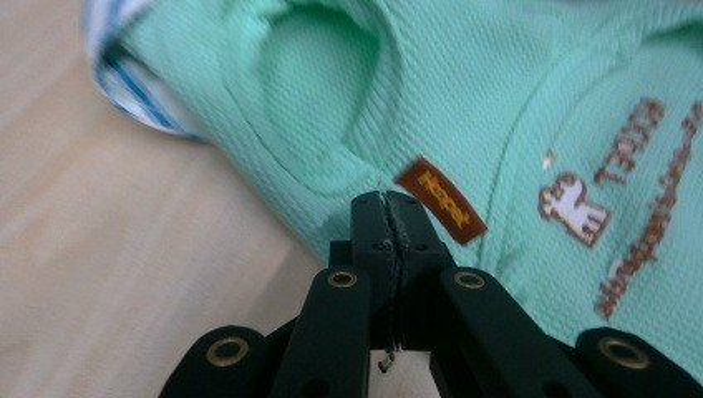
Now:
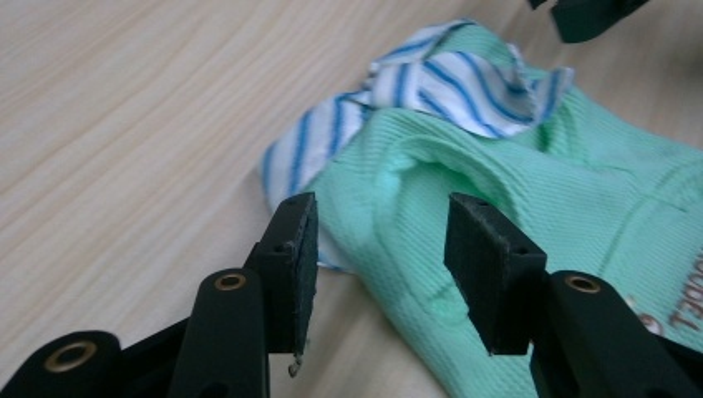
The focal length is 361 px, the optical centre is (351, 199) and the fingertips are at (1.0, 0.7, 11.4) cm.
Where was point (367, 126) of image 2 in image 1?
out of view
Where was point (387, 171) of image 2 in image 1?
[248, 14]
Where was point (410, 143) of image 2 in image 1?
out of view
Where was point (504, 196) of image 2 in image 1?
[386, 31]
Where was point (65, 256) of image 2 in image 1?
out of view
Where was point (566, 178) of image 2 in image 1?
[468, 4]
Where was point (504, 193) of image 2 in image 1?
[387, 27]
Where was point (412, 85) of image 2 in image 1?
out of view
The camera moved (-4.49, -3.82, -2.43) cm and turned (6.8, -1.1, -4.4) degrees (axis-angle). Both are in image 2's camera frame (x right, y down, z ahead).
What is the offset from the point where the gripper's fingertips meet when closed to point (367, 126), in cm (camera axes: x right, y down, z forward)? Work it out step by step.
Match in image 1: out of view, so can't triangulate
Estimated depth ~ 14.6 cm
Right of the camera = (x - centre x) * depth / focal length = (367 - 351) * 14.6 / 361 = 0.6 cm
Down from the camera = (y - centre y) * depth / focal length = (126 - 199) * 14.6 / 361 = -3.0 cm
From the fingertips = (right, down, depth) - fingertips = (0.6, -3.0, 14.6) - (1.0, 0.7, 11.4) = (-0.4, -3.7, 3.2) cm
Is that point where the fingertips would close? no
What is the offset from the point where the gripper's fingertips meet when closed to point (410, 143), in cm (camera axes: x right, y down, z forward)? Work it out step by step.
Match in image 1: out of view, so can't triangulate
Estimated depth ~ 14.7 cm
Right of the camera = (x - centre x) * depth / focal length = (410 - 351) * 14.7 / 361 = 2.4 cm
Down from the camera = (y - centre y) * depth / focal length = (143 - 199) * 14.7 / 361 = -2.3 cm
From the fingertips = (right, down, depth) - fingertips = (2.4, -2.3, 14.7) - (1.0, 0.7, 11.4) = (1.4, -3.0, 3.3) cm
Is that point where the fingertips would close? no
